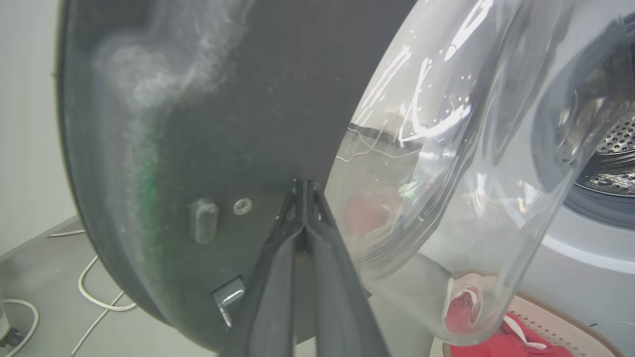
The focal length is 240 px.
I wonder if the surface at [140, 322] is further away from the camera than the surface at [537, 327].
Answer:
yes
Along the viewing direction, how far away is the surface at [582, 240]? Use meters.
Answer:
0.405 m
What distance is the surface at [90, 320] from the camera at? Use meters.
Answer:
0.528 m
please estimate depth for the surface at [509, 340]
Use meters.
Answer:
0.429 m
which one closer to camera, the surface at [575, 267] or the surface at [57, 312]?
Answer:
the surface at [575, 267]
